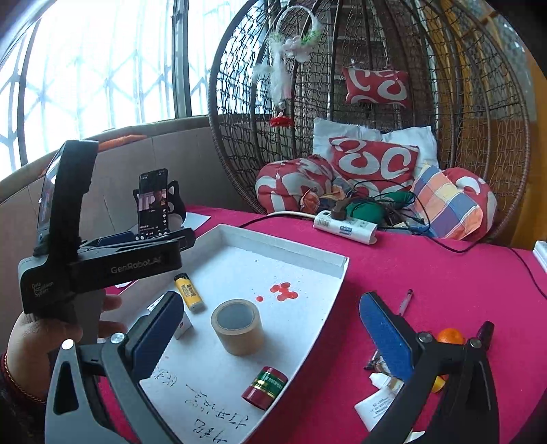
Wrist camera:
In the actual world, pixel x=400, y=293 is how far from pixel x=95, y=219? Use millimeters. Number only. 650
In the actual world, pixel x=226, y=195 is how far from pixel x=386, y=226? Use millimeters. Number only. 637
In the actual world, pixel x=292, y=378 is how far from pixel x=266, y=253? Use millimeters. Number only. 234
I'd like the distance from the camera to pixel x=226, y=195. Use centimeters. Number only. 87.2
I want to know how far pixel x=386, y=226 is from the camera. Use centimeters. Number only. 49.4
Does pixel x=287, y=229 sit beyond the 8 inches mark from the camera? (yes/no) yes
